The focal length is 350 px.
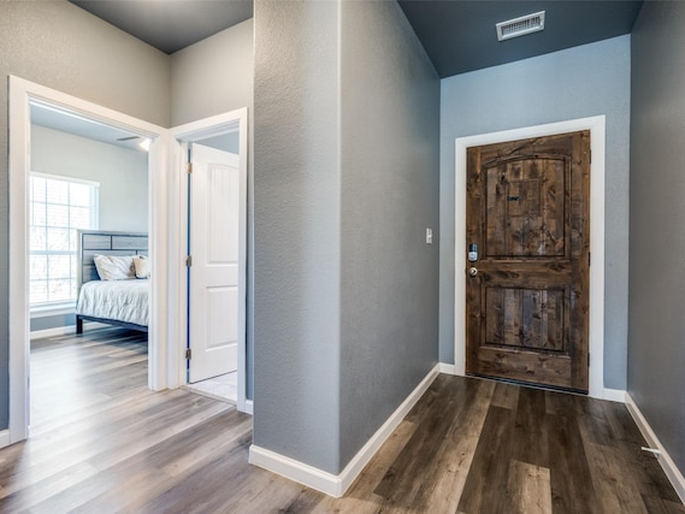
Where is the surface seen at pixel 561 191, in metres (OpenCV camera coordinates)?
(1.69, -0.50, 2.73)

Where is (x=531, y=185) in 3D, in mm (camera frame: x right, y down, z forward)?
(1507, -566, 2814)

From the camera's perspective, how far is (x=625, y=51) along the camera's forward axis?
2528 mm

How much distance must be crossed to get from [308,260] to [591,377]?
7.93 ft

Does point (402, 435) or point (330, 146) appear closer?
point (330, 146)

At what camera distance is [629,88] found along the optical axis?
252 centimetres

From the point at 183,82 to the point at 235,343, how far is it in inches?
88.8

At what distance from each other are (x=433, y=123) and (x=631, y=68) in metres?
1.37

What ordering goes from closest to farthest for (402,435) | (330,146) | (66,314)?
(330,146) → (402,435) → (66,314)

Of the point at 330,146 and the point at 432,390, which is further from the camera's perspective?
the point at 432,390

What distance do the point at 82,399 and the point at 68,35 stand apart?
97.2 inches

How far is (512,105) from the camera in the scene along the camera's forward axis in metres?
2.90

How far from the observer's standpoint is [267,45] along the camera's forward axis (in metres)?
1.77

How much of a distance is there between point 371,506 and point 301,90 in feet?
6.12

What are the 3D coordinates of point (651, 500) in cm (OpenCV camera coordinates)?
(133, 104, 151)

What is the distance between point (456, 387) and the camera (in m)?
2.85

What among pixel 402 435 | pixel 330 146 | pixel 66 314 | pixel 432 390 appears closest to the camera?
pixel 330 146

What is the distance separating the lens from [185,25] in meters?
2.50

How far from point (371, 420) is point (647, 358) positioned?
168cm

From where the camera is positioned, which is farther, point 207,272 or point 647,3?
point 207,272

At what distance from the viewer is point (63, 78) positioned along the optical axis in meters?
2.22

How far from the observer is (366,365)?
5.98 ft

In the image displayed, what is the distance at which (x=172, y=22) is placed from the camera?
8.07 feet
